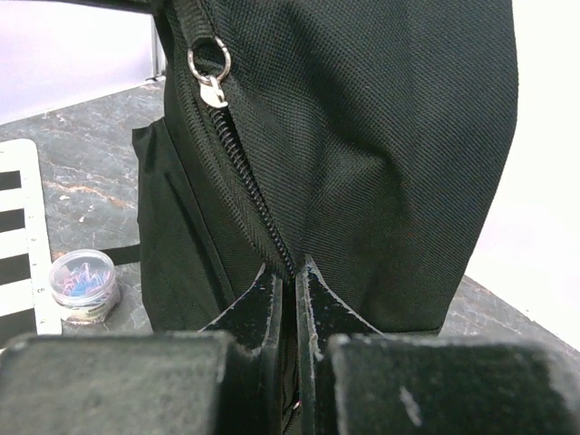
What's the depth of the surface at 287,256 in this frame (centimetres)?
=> 12.5cm
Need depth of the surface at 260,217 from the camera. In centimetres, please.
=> 12.2cm
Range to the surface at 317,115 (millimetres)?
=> 128mm
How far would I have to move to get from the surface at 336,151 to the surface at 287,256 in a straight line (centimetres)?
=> 3.9cm
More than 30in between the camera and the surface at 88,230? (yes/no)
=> no
